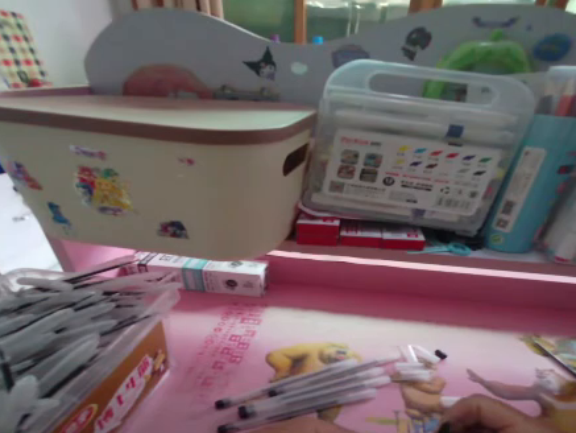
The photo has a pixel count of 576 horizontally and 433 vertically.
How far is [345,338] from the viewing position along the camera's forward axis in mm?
424

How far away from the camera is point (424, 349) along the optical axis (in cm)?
39.8

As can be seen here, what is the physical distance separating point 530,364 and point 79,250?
0.500 metres

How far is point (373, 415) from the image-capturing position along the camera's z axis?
315mm

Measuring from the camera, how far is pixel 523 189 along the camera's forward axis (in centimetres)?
33.7

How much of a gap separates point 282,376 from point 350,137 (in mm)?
294

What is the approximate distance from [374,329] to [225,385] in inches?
7.22

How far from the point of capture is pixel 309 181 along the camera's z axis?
0.380m

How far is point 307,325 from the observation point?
1.484 ft

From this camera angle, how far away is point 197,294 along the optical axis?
20.80 inches

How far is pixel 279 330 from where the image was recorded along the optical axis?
44.3 centimetres

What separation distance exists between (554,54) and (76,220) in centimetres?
42.6

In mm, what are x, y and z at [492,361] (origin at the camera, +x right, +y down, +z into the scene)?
(213, 200, 384)

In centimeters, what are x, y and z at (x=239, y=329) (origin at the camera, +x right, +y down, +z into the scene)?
(-5.5, 17.2, 44.7)

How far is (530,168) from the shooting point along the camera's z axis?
1.078 ft

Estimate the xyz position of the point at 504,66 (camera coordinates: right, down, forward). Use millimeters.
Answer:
(178, -158, 360)

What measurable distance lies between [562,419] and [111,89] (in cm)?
59.8
